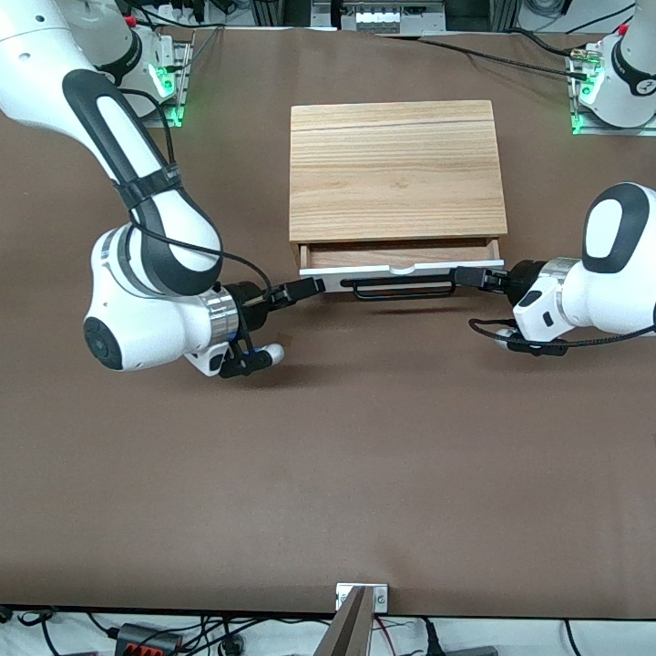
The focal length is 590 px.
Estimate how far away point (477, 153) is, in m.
0.989
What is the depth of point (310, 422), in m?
1.062
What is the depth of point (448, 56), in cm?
130.4
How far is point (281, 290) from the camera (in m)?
0.854
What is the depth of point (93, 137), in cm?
61.7
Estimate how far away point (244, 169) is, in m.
1.233
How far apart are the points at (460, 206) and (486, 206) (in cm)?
4.3
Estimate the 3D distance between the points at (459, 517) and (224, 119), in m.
0.936
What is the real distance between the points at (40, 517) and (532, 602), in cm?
83.5
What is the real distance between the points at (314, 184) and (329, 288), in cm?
22.7
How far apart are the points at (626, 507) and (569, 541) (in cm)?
11.5
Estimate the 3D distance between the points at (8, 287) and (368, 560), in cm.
85.4
